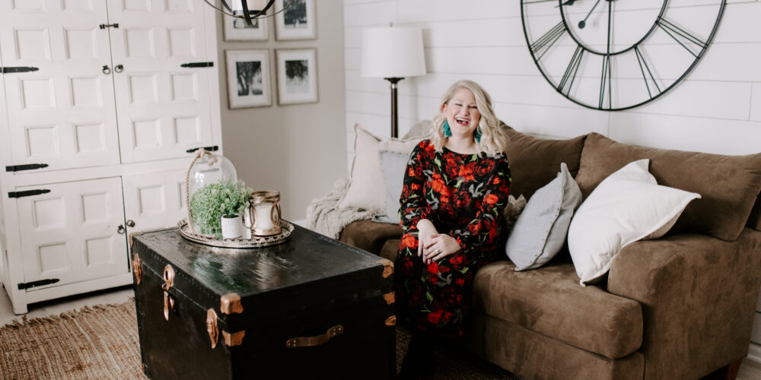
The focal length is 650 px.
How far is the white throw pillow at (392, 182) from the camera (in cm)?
314.1
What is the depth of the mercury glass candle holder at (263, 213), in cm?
243.0
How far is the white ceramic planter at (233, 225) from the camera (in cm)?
239.6
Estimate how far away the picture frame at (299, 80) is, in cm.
458.6
